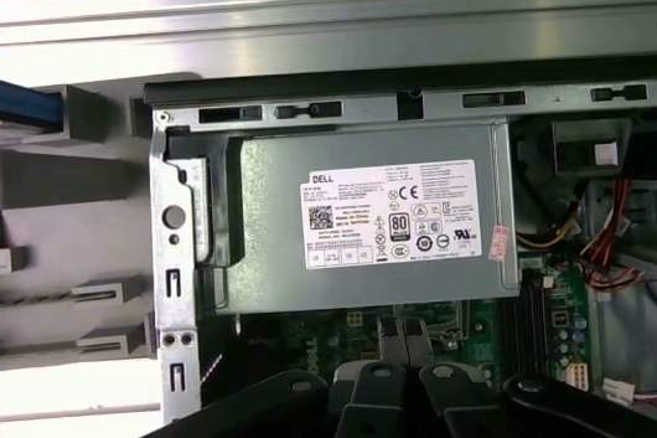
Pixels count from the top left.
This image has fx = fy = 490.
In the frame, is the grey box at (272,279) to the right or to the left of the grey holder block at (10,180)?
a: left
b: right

b

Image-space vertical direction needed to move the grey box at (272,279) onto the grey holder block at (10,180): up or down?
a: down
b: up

b

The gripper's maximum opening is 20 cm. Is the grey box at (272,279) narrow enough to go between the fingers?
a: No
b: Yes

b

